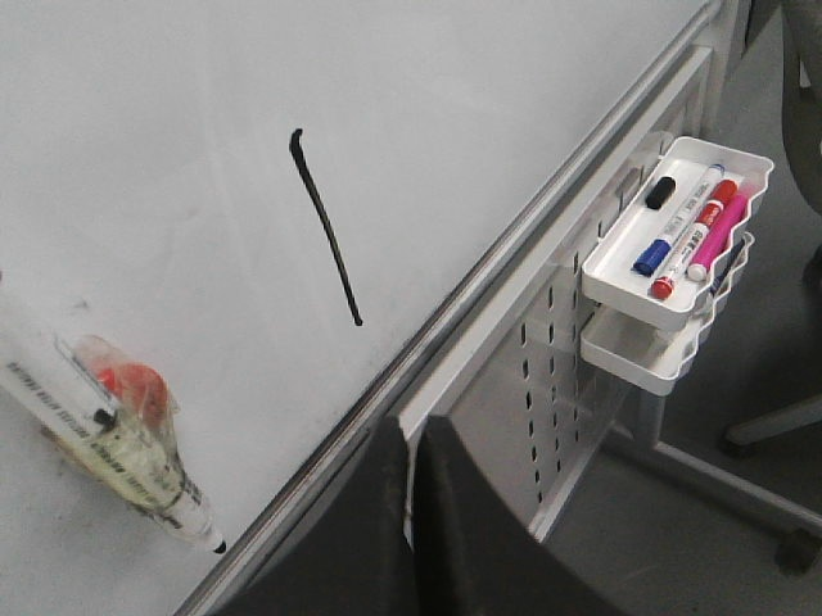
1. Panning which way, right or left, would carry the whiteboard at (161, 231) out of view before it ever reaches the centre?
Right.
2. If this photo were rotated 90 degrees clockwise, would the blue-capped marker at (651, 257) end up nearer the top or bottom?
Bottom.
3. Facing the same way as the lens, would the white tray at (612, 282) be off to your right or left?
Right.
